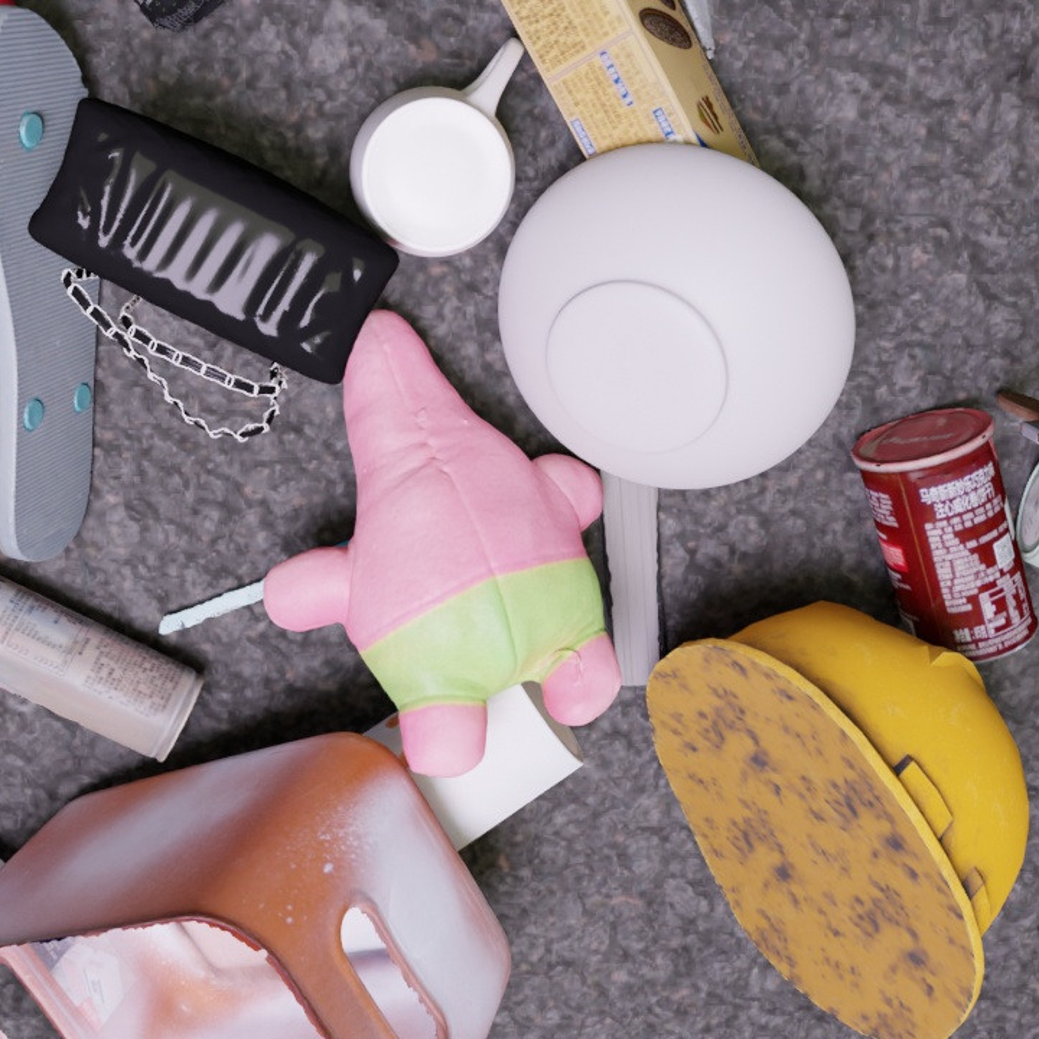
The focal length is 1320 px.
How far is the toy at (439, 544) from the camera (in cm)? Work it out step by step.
Edges: (374, 312), (459, 775)
Physical size across the line of sight ≈ 23.9 cm
Size in pixels = √((459 − 374)² + (775 − 312)²) = 471 px
Distance = focal length × physical size ÷ size in pixels = 1320 × 23.9 ÷ 471 = 67.0 cm
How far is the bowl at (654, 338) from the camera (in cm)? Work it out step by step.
Edges: (497, 311), (856, 313)
Physical size across the line of sight ≈ 17.1 cm
Size in pixels = √((856 − 497)² + (313 − 311)²) = 359 px
Distance = focal length × physical size ÷ size in pixels = 1320 × 17.1 ÷ 359 = 62.9 cm
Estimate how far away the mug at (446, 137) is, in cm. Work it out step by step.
Edges: (517, 39), (402, 253)
Physical size across the line of sight ≈ 11.5 cm
Size in pixels = √((517 − 402)² + (253 − 39)²) = 243 px
Distance = focal length × physical size ÷ size in pixels = 1320 × 11.5 ÷ 243 = 62.5 cm
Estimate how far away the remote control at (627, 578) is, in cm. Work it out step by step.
Edges: (629, 480), (636, 686)
Physical size across the line of sight ≈ 11.4 cm
Size in pixels = √((636 − 629)² + (686 − 480)²) = 206 px
Distance = focal length × physical size ÷ size in pixels = 1320 × 11.4 ÷ 206 = 73.0 cm
